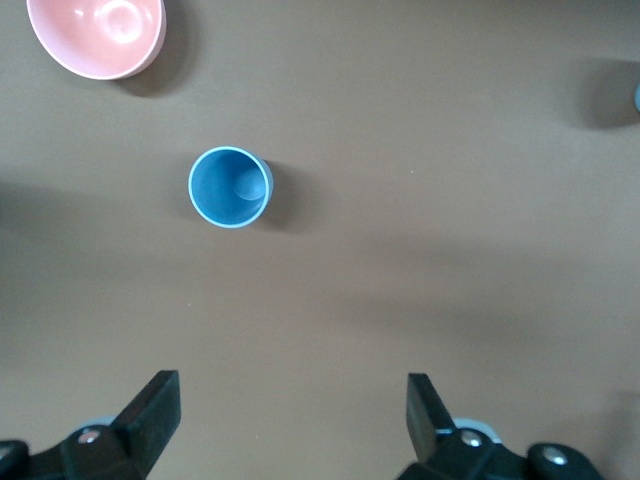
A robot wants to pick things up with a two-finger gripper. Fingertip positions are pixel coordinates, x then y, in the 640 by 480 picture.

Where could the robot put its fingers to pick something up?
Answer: [[218, 143], [251, 226]]

